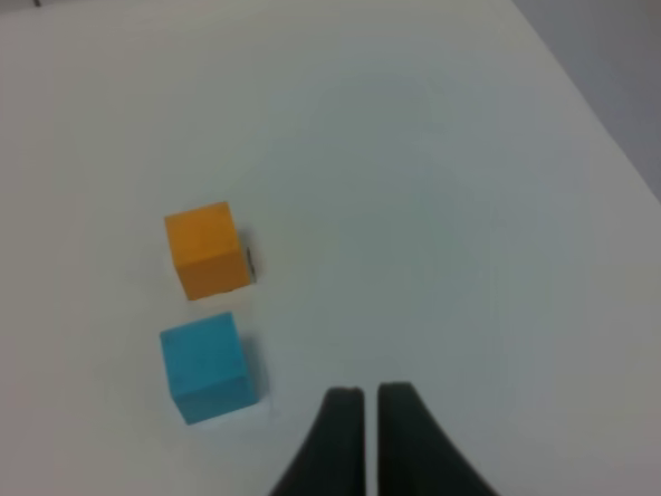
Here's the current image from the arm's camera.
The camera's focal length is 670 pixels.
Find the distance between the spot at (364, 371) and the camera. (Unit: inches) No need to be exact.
~15in
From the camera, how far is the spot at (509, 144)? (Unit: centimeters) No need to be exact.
~50cm
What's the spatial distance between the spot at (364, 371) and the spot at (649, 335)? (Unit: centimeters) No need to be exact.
~17cm
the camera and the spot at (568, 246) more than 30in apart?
no
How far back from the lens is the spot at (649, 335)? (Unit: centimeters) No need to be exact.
~40cm
